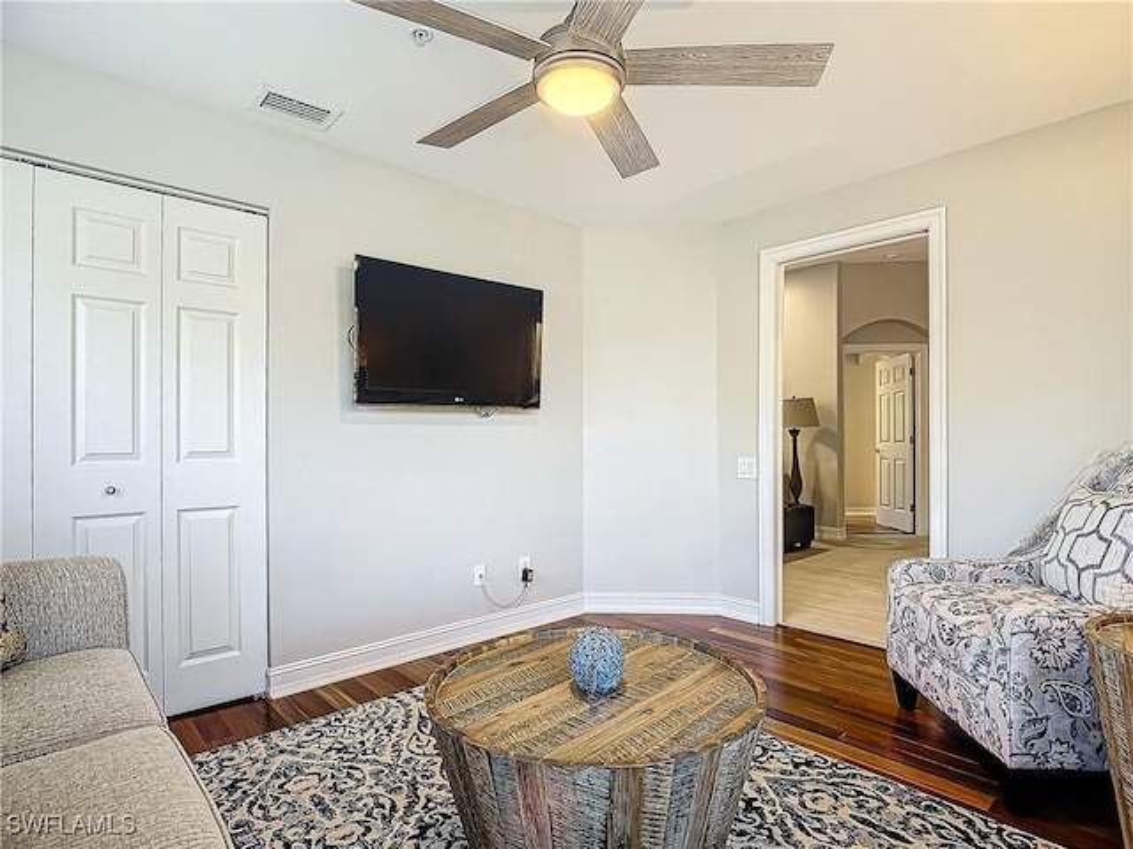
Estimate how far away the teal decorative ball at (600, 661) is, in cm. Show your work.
Endpoints: (597, 625), (597, 696)
Actual size ≈ 18.6 cm
Apparent size = 696 − 625 = 71 px
Focal length ≈ 630 px
Depth = focal length × actual size / apparent size = 630 × 18.6 / 71 = 165.0 cm
